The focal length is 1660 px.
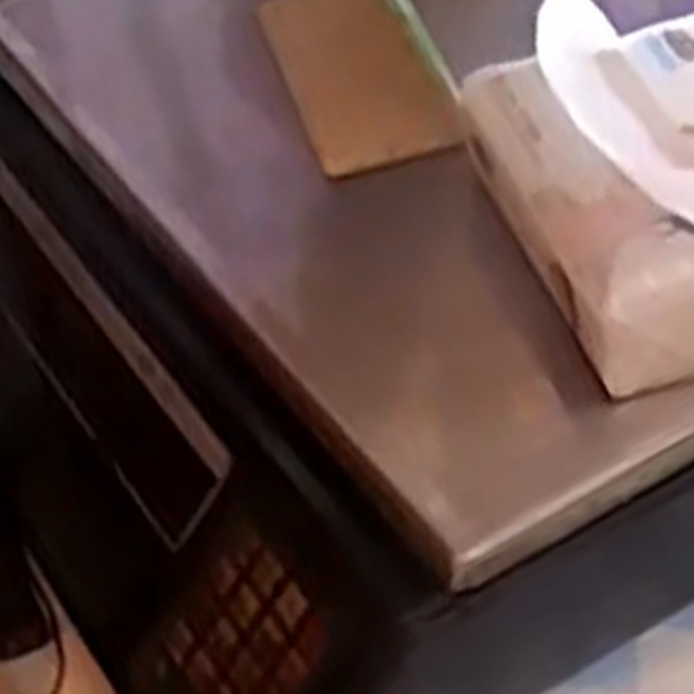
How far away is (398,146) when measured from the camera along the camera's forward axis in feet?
1.865

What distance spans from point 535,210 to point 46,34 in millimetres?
275

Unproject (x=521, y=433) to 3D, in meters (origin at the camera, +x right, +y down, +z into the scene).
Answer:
(0.057, 0.028, 0.546)

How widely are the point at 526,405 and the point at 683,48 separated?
126 mm

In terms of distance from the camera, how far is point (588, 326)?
46.3 centimetres

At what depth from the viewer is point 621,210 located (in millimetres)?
472

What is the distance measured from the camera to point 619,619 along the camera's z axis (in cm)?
50.3

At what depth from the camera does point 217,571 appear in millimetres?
514

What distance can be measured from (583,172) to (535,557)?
0.113 metres

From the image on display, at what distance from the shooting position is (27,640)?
574mm

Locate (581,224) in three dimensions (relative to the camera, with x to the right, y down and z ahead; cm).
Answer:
(6.8, -3.5, 47.9)

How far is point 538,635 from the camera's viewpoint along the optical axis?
0.489m

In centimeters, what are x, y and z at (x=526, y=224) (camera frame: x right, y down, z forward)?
(5.4, -3.7, 49.9)

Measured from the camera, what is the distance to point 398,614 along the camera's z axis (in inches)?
18.39

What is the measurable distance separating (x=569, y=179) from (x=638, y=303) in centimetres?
5.1

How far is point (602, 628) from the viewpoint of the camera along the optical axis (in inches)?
19.74
